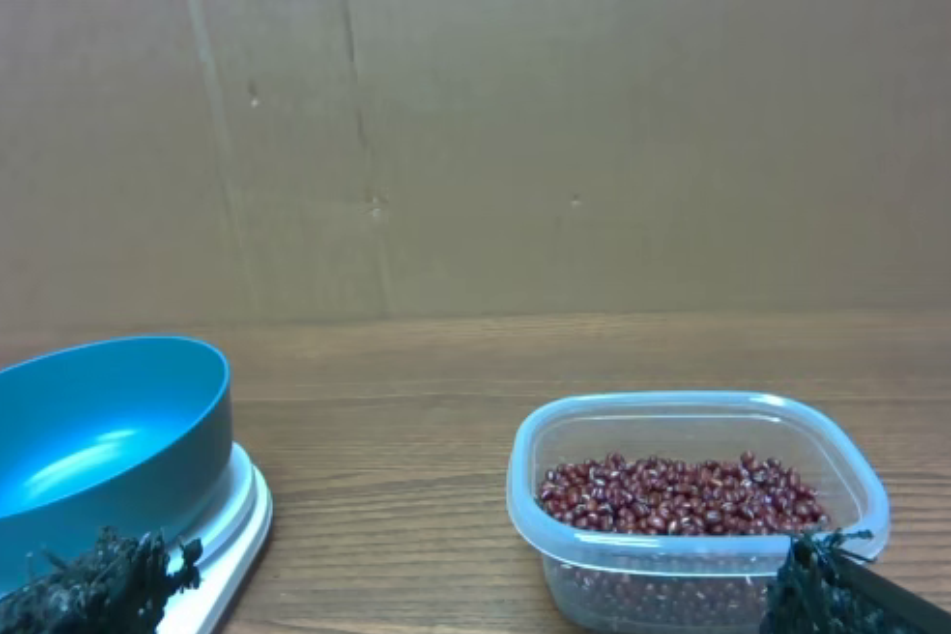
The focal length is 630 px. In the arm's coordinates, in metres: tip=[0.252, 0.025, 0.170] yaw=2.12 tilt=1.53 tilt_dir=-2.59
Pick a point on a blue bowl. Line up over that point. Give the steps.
Blue bowl: pixel (76, 445)
Spot straight below the gripper: below the image
Gap right in the image ≈ -0.258 m
Gap up in the image ≈ 0.243 m
Image right, in the arm's axes = (cos(yaw), sin(yaw)) = (cos(2.12), sin(2.12)) = (-0.522, 0.853)
Image up, in the arm's axes = (-sin(yaw), cos(yaw)) = (-0.853, -0.522)
Move = gap right × image right + gap up × image up = -0.258 × (-0.522, 0.853) + 0.243 × (-0.853, -0.522) = (-0.073, -0.347) m
New position = tip + move = (0.252, 0.025) + (-0.073, -0.347) = (0.179, -0.322) m
Length of the move = √((-0.073)² + (-0.347)²) = 0.355 m
Lined up to begin with (within 0.02 m)? 0.355 ≥ 0.02, so no
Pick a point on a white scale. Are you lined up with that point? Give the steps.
White scale: pixel (234, 524)
Spot straight below the gripper: below the image
Gap right in the image ≈ -0.141 m
Gap up in the image ≈ 0.184 m
Image right, in the arm's axes = (cos(yaw), sin(yaw)) = (cos(2.12), sin(2.12)) = (-0.522, 0.853)
Image up, in the arm's axes = (-sin(yaw), cos(yaw)) = (-0.853, -0.522)
Move = gap right × image right + gap up × image up = -0.141 × (-0.522, 0.853) + 0.184 × (-0.853, -0.522) = (-0.083, -0.216) m
New position = tip + move = (0.252, 0.025) + (-0.083, -0.216) = (0.169, -0.191) m
Length of the move = √((-0.083)² + (-0.216)²) = 0.231 m
Lined up (within 0.02 m)? 0.231 ≥ 0.02, so no
